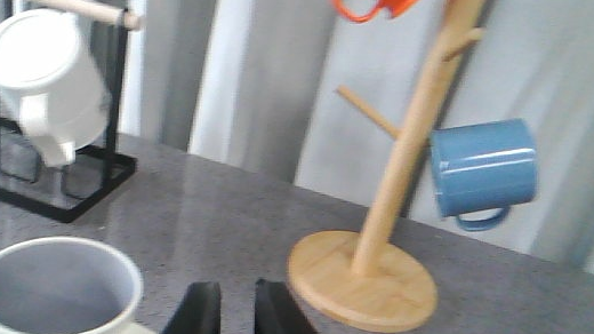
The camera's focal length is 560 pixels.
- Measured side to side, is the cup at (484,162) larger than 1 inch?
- yes
